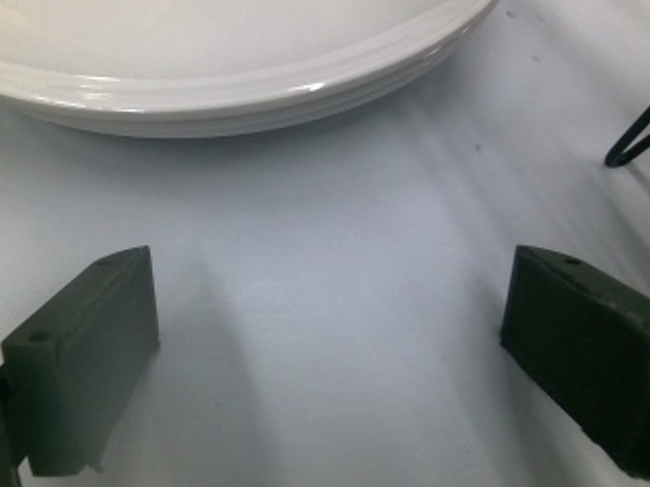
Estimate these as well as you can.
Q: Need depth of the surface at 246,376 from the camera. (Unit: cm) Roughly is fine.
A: 10cm.
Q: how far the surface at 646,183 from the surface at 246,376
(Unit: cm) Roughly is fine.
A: 12cm.
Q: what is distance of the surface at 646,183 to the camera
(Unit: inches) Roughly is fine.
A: 5in.
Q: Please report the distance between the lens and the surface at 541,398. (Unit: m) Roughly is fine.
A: 0.10m.
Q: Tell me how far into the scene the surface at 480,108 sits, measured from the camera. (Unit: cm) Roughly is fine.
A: 14cm.
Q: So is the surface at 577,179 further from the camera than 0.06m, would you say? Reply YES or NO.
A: YES.
